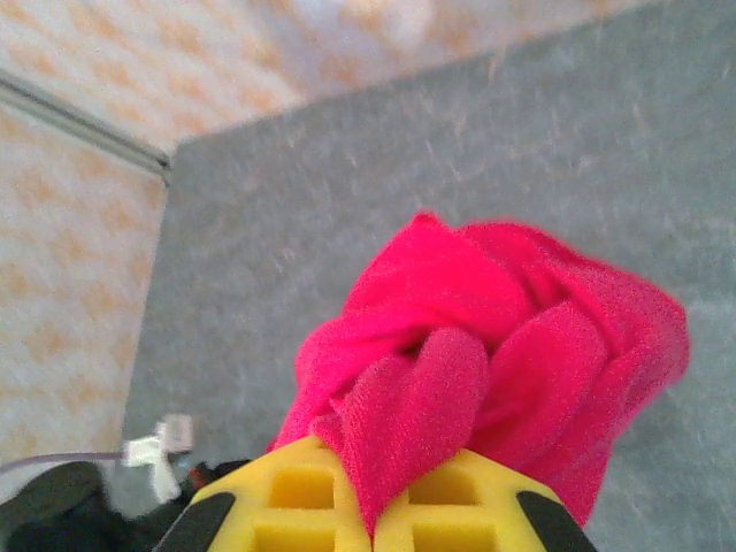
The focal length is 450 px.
Estimate the camera's range to the surface at <21, 336>.

approx. 0.622 metres

Estimate the camera's range to the surface at <436, 434>.

approx. 0.074 metres

Estimate the camera's range to the surface at <300, 183>.

approx. 0.585 metres

Estimate the camera's range to the surface at <284, 480>.

approx. 0.070 metres

Estimate the camera's range to the surface at <703, 516>.

approx. 0.308 metres

Estimate the camera's range to the surface at <160, 466>.

approx. 0.410 metres

